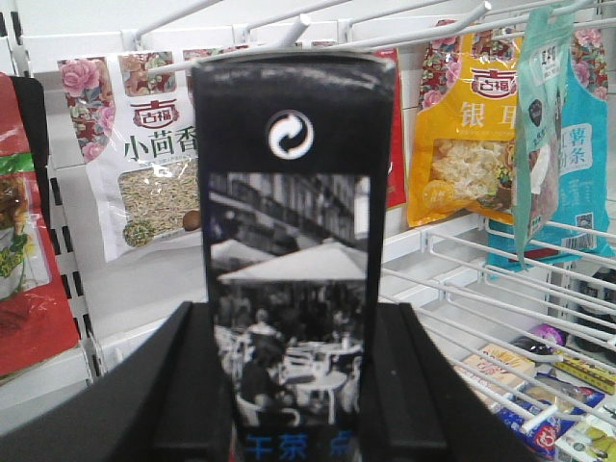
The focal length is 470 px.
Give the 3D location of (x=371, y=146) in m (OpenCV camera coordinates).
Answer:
(0.012, -0.011, 0.077)

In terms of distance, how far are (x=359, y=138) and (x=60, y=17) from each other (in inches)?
17.13

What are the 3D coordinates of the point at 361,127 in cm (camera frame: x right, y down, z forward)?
(1.0, -1.4, 7.6)

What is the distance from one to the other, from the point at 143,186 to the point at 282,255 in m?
0.38

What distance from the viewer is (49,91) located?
0.41m

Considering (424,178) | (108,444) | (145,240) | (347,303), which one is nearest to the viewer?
(108,444)

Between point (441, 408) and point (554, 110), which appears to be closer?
point (441, 408)

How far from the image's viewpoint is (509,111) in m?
0.66

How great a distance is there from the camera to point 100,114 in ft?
1.33

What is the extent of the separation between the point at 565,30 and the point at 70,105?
407 millimetres

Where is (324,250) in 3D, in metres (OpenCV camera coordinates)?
(0.005, 0.006, 0.080)

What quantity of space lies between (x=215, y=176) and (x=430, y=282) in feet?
2.38

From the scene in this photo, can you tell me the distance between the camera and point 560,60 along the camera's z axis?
1.290 feet

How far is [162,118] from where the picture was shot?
1.410 ft

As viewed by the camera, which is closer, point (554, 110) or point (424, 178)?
point (554, 110)

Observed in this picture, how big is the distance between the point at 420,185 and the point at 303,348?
0.64 meters

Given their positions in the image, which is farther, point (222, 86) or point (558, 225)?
point (558, 225)

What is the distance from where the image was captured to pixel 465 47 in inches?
25.42

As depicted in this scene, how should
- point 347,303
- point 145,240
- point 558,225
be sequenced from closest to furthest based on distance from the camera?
point 347,303
point 145,240
point 558,225

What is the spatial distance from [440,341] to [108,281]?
57.8 cm

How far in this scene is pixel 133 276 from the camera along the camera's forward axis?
19.97 inches

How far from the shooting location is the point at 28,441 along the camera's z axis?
6.2 centimetres

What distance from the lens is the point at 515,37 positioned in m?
0.66
